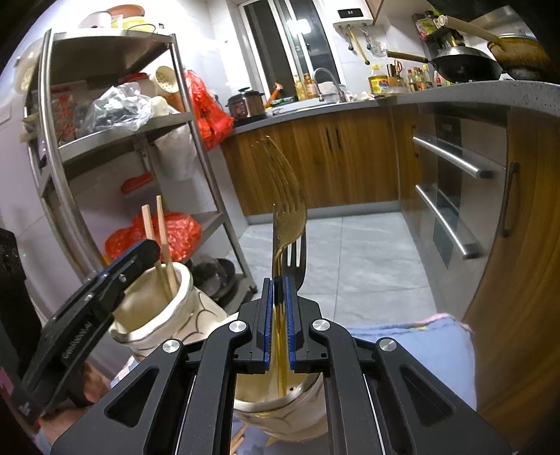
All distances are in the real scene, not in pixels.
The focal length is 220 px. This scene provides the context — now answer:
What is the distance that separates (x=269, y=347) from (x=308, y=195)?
148.4 cm

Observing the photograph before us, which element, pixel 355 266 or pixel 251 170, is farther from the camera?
pixel 251 170

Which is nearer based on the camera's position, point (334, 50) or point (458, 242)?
point (458, 242)

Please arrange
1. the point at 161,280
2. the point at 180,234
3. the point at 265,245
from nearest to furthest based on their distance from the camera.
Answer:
the point at 161,280 < the point at 180,234 < the point at 265,245

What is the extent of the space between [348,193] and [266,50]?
1.614m

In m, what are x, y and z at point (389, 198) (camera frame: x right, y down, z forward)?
(0.755, -0.227, 1.355)

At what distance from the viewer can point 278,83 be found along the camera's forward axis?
67.08 inches

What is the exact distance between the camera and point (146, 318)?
14.8cm

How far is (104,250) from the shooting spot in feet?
2.126

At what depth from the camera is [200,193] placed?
1.259 m

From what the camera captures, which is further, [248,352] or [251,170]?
[251,170]

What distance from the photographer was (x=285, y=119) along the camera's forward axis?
4.129 feet

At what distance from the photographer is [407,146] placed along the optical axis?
0.914 m

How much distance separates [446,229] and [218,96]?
69.79 inches

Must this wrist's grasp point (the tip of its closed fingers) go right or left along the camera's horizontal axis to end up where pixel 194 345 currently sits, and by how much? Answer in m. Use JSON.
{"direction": "left", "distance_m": 0.036}

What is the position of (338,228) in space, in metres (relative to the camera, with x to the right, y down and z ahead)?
(0.393, -0.020, 1.415)

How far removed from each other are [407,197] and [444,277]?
66.3cm

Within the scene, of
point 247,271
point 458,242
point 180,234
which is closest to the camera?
point 458,242

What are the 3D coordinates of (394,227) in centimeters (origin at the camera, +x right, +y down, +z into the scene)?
(73.5, -2.8, 125.3)

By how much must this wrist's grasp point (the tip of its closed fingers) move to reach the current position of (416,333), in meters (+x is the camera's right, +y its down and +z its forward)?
(0.158, 0.082, 0.067)

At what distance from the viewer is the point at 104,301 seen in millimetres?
83

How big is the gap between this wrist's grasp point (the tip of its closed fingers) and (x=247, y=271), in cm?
91.3

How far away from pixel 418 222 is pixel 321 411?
107.8 centimetres

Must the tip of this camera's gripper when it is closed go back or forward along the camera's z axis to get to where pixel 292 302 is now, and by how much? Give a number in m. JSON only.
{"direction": "back", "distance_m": 0.035}

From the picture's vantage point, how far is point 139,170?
826 millimetres

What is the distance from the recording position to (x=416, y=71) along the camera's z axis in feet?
3.177

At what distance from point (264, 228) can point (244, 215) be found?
0.204 meters
